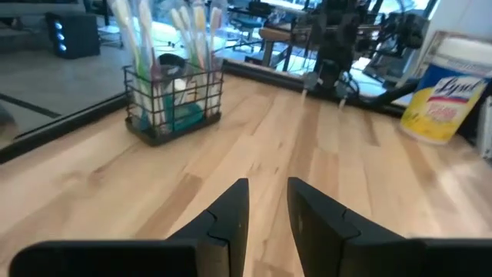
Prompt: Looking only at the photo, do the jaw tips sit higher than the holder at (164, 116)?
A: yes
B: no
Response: B

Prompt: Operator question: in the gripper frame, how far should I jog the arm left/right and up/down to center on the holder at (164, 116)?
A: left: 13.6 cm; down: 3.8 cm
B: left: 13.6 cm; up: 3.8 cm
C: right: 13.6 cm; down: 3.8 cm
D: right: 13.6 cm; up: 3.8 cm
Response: A

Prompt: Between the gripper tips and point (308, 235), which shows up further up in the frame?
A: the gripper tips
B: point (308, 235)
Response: A

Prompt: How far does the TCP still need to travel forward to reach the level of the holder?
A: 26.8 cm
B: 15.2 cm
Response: A

